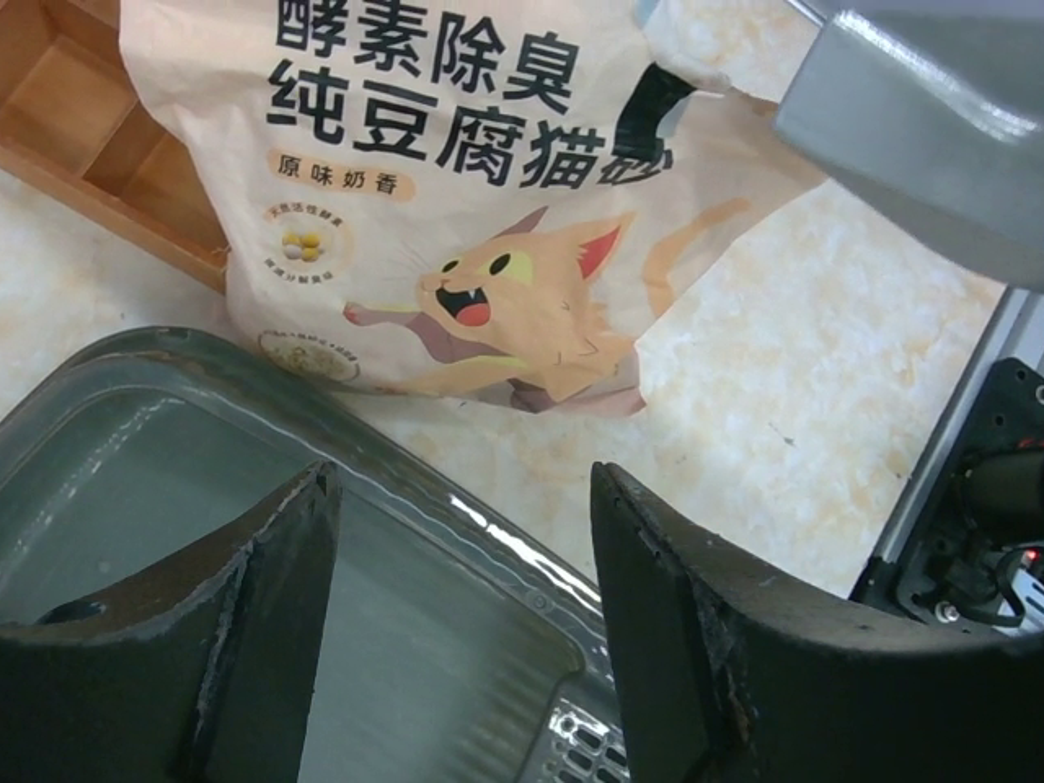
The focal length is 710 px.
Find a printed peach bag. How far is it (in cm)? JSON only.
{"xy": [488, 170], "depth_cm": 25.4}
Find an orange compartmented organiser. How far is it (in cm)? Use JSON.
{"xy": [2, 69], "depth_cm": 39.0}
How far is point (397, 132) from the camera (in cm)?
24.8
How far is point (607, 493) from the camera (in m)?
0.134
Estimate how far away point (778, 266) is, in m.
0.478
